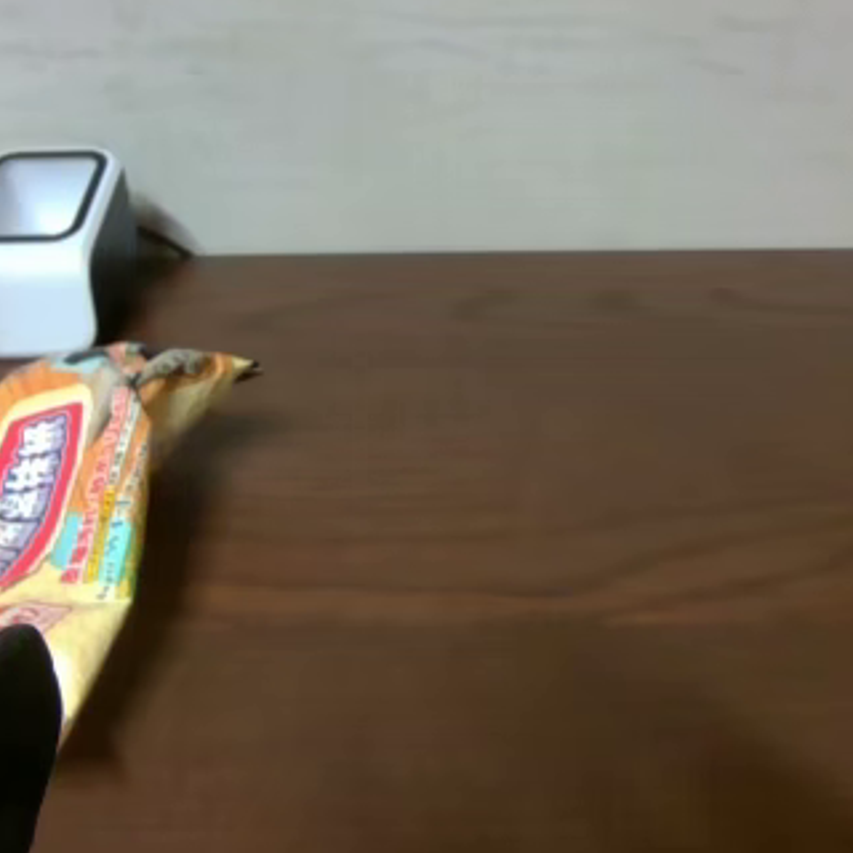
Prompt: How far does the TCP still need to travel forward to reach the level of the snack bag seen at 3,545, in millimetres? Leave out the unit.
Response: 181

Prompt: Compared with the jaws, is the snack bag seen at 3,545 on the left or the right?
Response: left

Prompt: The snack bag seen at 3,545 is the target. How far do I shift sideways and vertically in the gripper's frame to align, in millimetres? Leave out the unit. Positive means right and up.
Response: -170, -109

